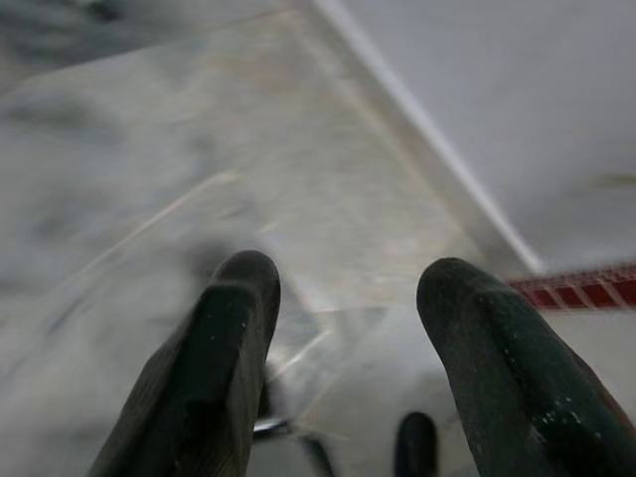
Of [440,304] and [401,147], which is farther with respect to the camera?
[401,147]

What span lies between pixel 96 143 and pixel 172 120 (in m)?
0.15

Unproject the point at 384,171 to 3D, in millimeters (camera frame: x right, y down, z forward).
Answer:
(116, -128, 786)

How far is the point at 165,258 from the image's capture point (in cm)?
65.3

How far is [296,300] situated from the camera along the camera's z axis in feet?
2.21

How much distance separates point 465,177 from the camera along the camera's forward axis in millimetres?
701

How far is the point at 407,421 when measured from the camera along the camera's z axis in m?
0.67

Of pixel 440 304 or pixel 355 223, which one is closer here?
pixel 440 304

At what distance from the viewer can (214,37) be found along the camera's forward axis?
0.81 m

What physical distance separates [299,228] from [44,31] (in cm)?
67.5

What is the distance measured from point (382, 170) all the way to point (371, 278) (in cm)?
21.8

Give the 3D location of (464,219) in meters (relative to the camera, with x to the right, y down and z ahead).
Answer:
(0.270, -0.034, 0.774)

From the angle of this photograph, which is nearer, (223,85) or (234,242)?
(234,242)

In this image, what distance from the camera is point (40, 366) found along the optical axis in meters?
0.58

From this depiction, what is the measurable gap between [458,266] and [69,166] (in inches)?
33.37

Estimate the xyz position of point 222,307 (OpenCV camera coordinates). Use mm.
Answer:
(-17, 12, 67)

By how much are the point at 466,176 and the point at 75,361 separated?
69.5cm

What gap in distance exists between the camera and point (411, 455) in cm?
65.3

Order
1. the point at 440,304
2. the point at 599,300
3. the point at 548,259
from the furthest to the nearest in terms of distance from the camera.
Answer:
the point at 548,259, the point at 599,300, the point at 440,304

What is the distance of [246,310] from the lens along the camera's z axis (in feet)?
0.22

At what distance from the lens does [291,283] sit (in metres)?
0.68

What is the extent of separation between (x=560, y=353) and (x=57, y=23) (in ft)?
3.47

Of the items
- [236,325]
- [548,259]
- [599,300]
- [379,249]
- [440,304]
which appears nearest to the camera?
[236,325]
